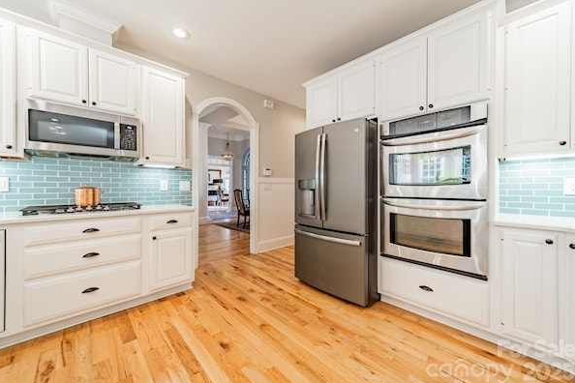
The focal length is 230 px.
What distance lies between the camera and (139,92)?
2.39m

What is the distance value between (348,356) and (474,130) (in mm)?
1827

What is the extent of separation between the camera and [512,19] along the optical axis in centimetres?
174

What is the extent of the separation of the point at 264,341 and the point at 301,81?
11.1 ft

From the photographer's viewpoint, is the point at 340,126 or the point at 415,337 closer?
the point at 415,337

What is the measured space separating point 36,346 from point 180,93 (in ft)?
8.18

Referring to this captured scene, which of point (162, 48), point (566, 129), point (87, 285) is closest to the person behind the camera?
point (566, 129)

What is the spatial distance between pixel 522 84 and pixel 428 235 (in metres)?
1.30

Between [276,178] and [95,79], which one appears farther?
[276,178]

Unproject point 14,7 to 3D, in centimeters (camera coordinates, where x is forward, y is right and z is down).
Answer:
(203, -239, -161)

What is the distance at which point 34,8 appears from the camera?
2.11 meters

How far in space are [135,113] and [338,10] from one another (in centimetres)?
218

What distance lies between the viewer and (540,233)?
1.48 meters

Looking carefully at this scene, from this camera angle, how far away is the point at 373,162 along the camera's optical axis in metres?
2.25

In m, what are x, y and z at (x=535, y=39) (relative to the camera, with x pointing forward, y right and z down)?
(1.67, 1.79, -1.10)

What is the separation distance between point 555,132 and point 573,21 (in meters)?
0.73

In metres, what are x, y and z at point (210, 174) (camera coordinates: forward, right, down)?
(13.29, -4.37, -0.97)

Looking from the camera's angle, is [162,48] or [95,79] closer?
[95,79]

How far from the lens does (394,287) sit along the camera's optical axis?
2158 mm

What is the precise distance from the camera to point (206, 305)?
2242 mm

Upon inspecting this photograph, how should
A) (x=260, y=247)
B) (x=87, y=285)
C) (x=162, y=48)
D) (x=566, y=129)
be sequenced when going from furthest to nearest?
(x=260, y=247) → (x=162, y=48) → (x=87, y=285) → (x=566, y=129)

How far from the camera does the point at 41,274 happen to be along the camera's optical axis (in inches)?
68.1

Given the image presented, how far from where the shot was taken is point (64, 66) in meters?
1.97
